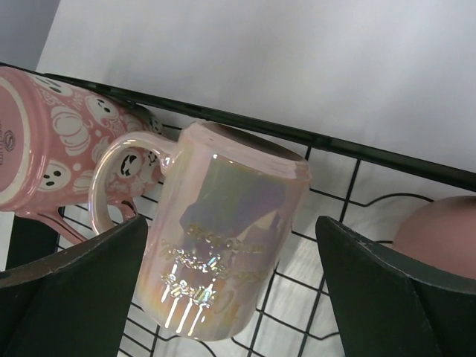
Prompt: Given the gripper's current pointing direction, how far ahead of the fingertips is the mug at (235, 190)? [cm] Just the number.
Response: 1.2

